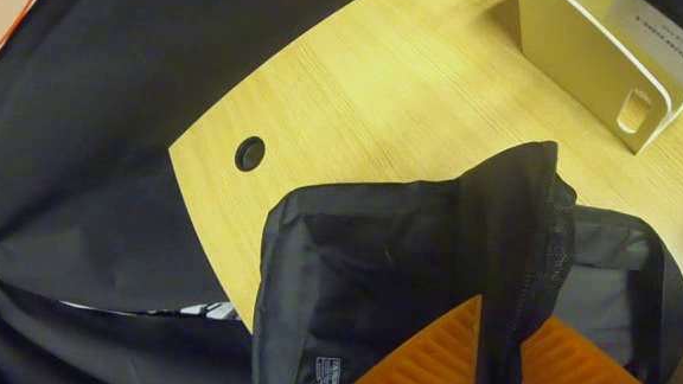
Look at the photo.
Out of pixel (289, 176) and the cream bookshelf at (576, 24), which one is the farther away?
Answer:
pixel (289, 176)
depth of pixel (527, 286)
Report lengths in millimeters. Leave out the unit.
Answer:
119
Which is further off, the black schoolbag at (394, 267) or pixel (413, 370)?
Answer:
black schoolbag at (394, 267)
How far is the cream bookshelf at (576, 24) located from the wooden table at (394, 65)? Report lengths in millimeters. Leave out the unit.
Answer:
271
Which is farther out, pixel (279, 288) or the wooden table at (394, 65)?
Answer:
wooden table at (394, 65)
